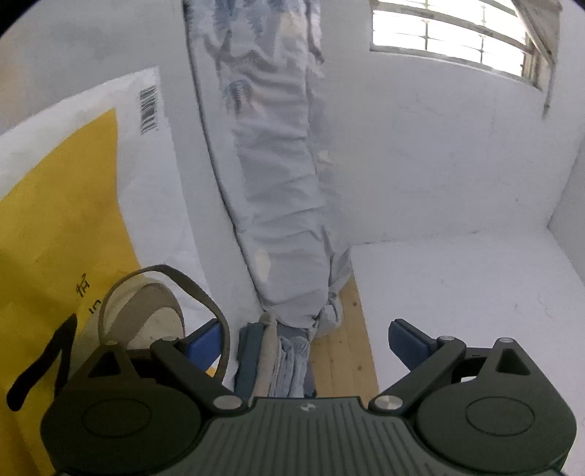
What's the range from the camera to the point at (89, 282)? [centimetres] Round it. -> roughly 14 cm
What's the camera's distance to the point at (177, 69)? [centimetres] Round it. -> roughly 26 cm
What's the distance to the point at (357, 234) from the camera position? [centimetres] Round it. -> roughly 170 cm
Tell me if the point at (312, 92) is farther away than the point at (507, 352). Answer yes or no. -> yes
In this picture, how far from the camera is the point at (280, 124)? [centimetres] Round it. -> roughly 68 cm
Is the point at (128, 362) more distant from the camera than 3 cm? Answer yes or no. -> yes
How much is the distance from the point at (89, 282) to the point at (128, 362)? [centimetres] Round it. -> roughly 11 cm
